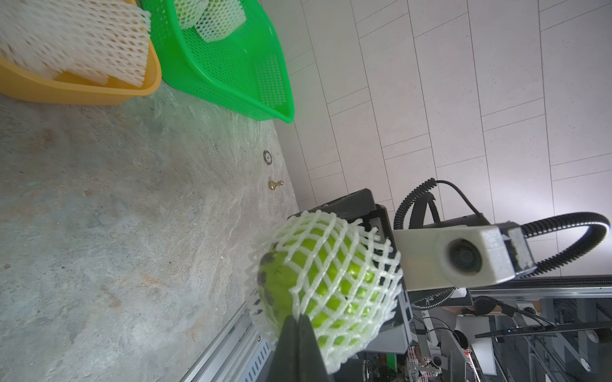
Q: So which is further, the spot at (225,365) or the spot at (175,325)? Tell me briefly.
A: The spot at (225,365).
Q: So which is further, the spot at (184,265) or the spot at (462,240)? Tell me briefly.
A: The spot at (184,265).
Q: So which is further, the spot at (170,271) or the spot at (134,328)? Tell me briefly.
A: The spot at (170,271).
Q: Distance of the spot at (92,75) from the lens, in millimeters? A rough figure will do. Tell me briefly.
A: Maybe 232 millimetres.
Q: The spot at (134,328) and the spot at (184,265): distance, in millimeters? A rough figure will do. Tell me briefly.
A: 90 millimetres
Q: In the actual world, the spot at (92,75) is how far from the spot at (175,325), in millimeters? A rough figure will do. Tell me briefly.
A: 306 millimetres or so.
